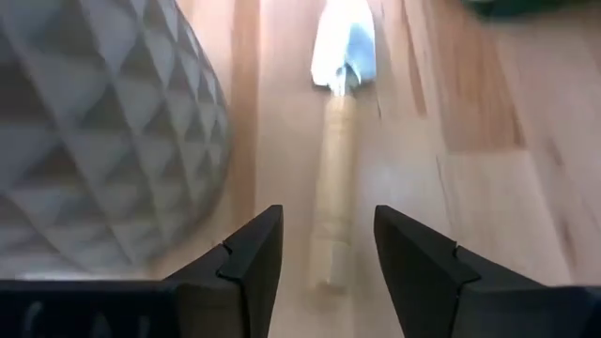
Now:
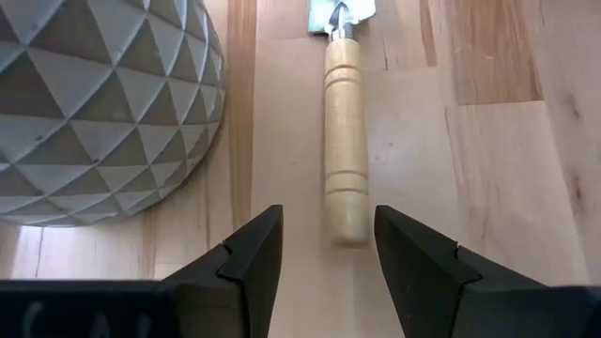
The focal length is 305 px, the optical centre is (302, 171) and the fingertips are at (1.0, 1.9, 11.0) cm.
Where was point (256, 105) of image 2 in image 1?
[259, 150]
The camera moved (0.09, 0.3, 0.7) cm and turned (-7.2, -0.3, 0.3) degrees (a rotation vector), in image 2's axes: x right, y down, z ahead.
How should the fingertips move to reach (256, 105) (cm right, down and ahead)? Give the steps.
Same point in image 1: (259, 150)
Lens distortion: small
With the camera's turn undone = (259, 150) rotated by (7.2, 0.3, -0.3) degrees = (260, 111)
Parallax in y = 111 - 105 = 6 px, too small to triangulate
Depth ≈ 15.0 cm
Right of the camera = (x - centre x) * depth / focal length = (256 - 302) * 15.0 / 305 = -2.3 cm
Down from the camera = (y - centre y) * depth / focal length = (105 - 171) * 15.0 / 305 = -3.2 cm
From the fingertips = (right, down, depth) - fingertips = (-2.3, -3.2, 15.0) - (1.0, 1.9, 11.0) = (-3.3, -5.1, 4.0) cm
If I closed now, would that point be between the fingertips? no
